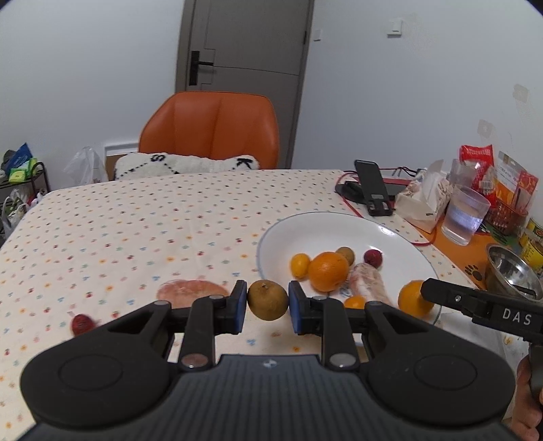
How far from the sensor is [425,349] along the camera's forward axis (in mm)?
56

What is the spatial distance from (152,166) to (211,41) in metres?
1.147

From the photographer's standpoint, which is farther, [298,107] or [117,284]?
[298,107]

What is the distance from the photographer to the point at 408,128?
89.8 cm

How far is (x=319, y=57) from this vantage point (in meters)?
1.377

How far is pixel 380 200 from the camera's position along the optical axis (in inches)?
17.56

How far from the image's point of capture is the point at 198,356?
6.2 cm

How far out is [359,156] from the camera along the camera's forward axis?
1221 millimetres

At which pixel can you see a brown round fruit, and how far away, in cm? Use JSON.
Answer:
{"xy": [267, 299], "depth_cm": 13.6}

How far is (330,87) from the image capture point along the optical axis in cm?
134.6

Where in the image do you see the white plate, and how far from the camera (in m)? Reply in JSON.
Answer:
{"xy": [305, 230], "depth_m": 0.315}

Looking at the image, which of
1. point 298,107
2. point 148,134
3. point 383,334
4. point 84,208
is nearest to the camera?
point 383,334

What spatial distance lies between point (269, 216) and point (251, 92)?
1.479 metres

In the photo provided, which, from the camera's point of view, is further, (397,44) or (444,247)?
(397,44)

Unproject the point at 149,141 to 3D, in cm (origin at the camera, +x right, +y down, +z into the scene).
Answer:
(-39.7, -28.1, 73.4)

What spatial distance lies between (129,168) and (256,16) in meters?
1.374

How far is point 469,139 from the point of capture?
64.2cm

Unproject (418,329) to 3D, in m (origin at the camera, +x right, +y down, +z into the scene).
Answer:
(0.052, 0.036, 0.072)

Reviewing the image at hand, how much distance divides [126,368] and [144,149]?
2.743ft
